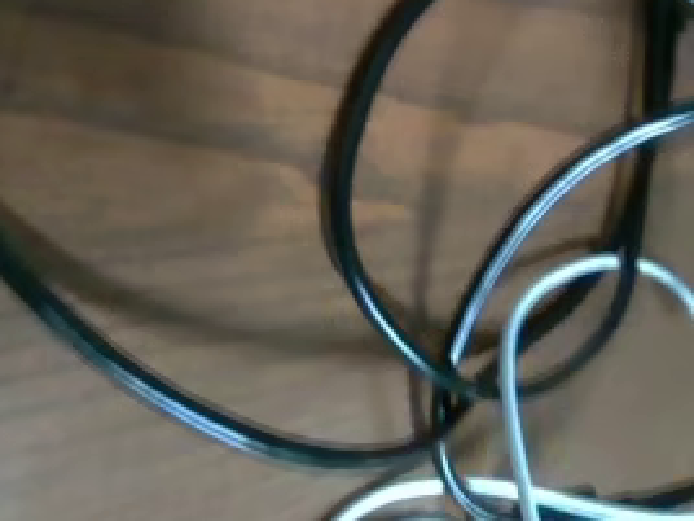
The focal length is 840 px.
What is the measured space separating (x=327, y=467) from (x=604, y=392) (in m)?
0.125

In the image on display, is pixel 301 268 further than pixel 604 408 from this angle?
No

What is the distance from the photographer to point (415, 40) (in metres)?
0.181

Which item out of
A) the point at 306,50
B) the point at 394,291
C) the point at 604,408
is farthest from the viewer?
the point at 604,408

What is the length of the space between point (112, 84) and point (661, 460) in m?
0.258

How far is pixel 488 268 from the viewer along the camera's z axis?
211 mm

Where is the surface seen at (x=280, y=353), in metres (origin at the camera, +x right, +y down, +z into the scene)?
(-0.014, 0.019, 0.169)

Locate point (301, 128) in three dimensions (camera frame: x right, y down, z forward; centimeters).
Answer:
(-0.9, -2.5, 16.2)

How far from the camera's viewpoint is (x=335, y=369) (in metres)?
0.181

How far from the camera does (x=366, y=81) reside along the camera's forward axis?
16.9 cm

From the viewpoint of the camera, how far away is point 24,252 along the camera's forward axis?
0.125m

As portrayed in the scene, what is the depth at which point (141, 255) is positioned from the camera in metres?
0.140

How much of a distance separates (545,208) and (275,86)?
0.094 metres

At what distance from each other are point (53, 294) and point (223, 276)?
0.035 m

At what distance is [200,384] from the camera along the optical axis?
0.508 ft

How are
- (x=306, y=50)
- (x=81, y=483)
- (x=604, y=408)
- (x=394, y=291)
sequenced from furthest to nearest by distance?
1. (x=604, y=408)
2. (x=394, y=291)
3. (x=306, y=50)
4. (x=81, y=483)

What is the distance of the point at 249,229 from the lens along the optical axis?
6.17 inches

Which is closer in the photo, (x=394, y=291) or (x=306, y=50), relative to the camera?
(x=306, y=50)

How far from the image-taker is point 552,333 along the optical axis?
0.243m

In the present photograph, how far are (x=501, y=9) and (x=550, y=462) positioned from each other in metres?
0.133

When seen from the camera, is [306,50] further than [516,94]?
No

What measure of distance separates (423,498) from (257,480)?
5.9 cm

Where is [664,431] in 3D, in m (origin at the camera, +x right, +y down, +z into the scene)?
(0.112, 0.061, 0.313)
